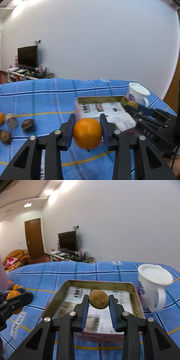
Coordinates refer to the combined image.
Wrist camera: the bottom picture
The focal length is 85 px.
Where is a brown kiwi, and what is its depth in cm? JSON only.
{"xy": [99, 299], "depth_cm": 10.8}
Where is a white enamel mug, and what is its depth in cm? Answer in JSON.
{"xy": [153, 286], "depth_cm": 15.3}
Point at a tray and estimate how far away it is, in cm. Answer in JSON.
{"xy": [97, 282], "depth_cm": 23.9}
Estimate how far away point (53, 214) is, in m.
2.037
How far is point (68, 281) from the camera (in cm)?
24.6
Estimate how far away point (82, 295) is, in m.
0.247
